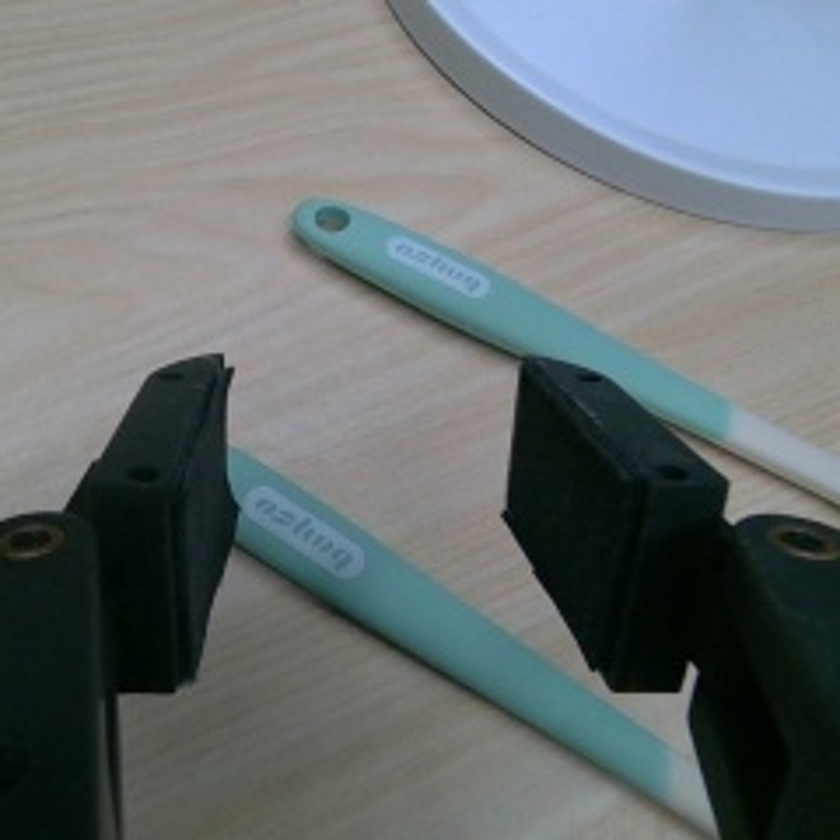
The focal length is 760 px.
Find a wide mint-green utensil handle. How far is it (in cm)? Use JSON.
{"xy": [397, 257], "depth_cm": 16.8}
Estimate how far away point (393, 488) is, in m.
0.151
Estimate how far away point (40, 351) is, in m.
0.153
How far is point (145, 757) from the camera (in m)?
0.123
